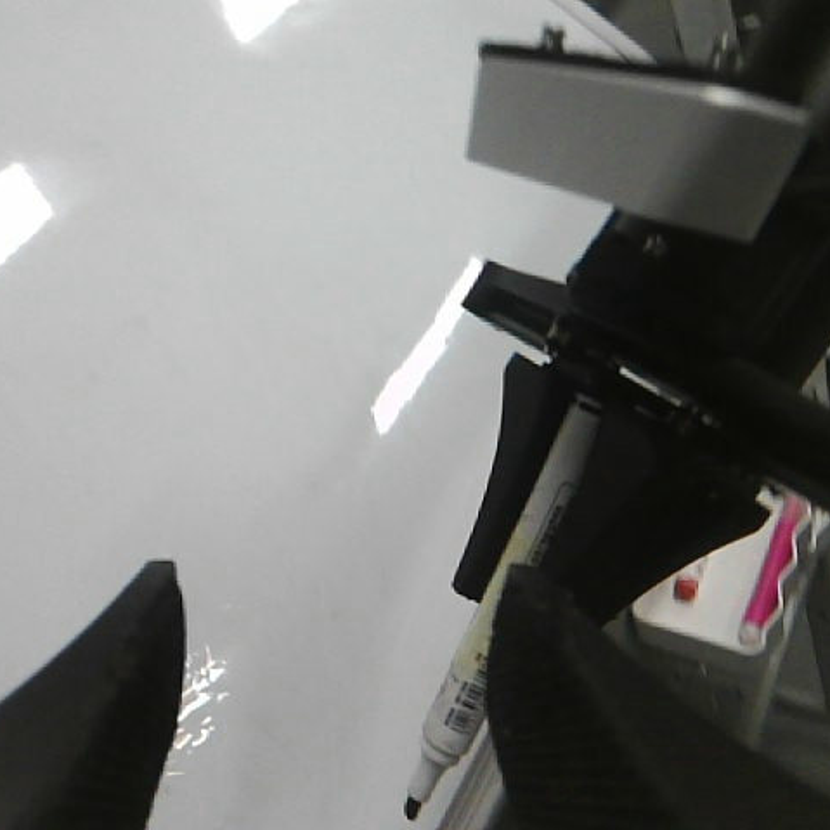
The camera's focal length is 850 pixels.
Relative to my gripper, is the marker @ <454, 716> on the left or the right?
It's right for the marker @ <454, 716>.

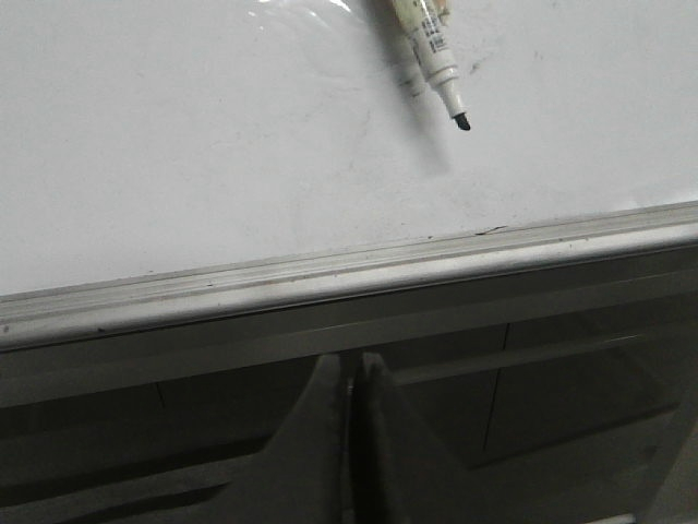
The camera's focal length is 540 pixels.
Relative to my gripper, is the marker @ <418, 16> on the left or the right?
It's right for the marker @ <418, 16>.

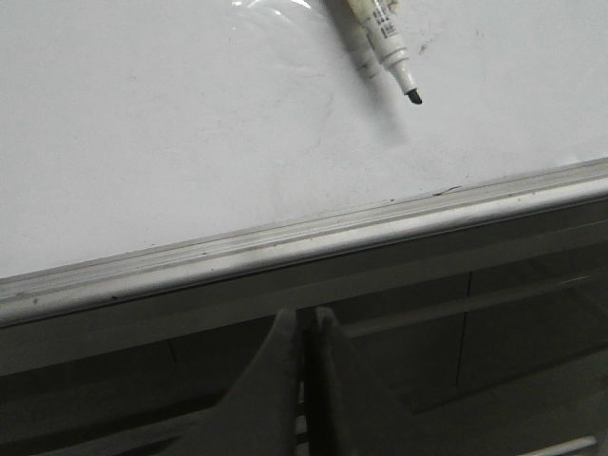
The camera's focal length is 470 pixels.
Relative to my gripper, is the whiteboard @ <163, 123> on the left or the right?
It's left for the whiteboard @ <163, 123>.

